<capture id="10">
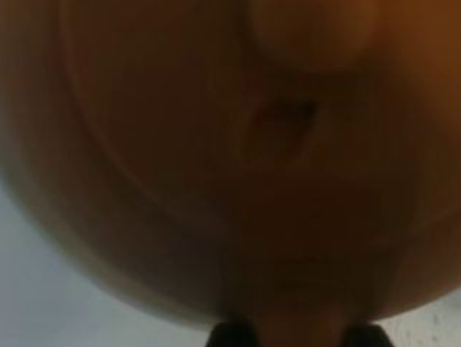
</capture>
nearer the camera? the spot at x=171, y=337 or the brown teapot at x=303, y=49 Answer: The brown teapot at x=303, y=49
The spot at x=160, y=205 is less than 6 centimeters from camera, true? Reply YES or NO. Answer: NO
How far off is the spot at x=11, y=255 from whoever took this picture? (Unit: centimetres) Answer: 18 centimeters
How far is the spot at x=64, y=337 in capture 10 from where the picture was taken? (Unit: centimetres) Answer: 18 centimeters
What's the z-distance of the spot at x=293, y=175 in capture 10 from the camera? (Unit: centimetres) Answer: 11 centimeters
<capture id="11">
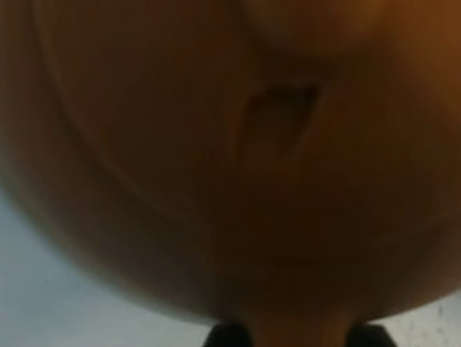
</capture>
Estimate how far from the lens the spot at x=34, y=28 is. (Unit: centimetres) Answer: 11 centimeters
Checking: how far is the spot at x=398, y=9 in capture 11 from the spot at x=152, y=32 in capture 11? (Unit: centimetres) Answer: 3 centimeters
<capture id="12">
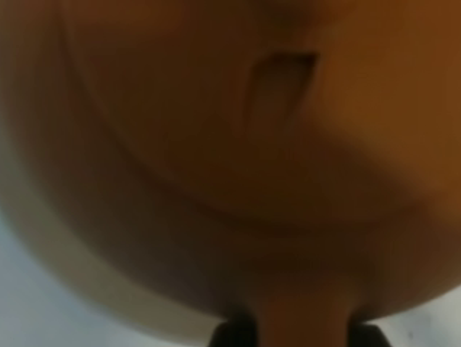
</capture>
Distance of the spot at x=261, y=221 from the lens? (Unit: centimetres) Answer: 10 centimeters
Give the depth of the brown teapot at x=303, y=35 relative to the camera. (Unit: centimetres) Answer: 10 centimeters
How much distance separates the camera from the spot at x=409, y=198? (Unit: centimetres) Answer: 10 centimeters
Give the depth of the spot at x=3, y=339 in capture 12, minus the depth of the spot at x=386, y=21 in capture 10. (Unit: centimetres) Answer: 9 centimeters
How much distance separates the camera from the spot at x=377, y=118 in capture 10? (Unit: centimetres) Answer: 11 centimeters
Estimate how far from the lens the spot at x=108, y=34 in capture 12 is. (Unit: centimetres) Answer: 11 centimeters
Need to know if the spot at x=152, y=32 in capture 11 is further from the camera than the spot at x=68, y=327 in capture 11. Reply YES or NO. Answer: NO
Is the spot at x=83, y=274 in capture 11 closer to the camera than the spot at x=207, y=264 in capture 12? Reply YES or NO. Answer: NO
